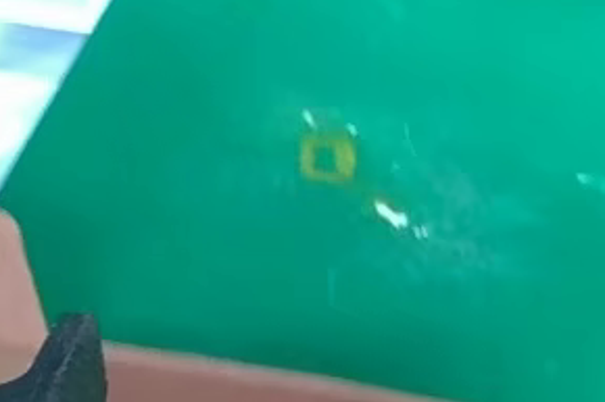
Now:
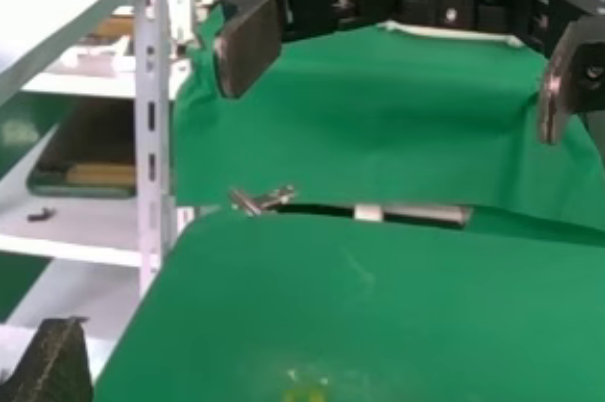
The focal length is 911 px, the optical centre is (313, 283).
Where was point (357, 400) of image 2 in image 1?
[398, 155]
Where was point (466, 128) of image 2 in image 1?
out of view
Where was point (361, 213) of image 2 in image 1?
out of view
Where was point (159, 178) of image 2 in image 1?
out of view
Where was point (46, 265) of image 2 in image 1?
out of view
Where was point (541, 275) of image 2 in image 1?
out of view
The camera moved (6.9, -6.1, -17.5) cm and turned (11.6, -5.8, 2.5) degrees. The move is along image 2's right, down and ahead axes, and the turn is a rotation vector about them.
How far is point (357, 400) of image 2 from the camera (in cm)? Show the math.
Same point in image 1: (398, 155)
Lens distortion: small
Corrected for the turn = (398, 155) rotated by (-11.6, 5.8, -2.5) degrees = (490, 334)
Disparity in x = 490 - 357 = 133 px
Pixels from centre = 490 - 313 = 177 px
Depth = (focal length * move right - pixels from centre * move ahead) / disparity = (911 * 6.9 - 177 * (-17.5)) / 133 = (6285.9 - (-3097.5)) / 133 = 9383.4 / 133 = 70.6 cm
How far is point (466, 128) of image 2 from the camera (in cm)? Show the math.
Same point in image 1: out of view, so can't triangulate
Estimated depth: about 138.5 cm
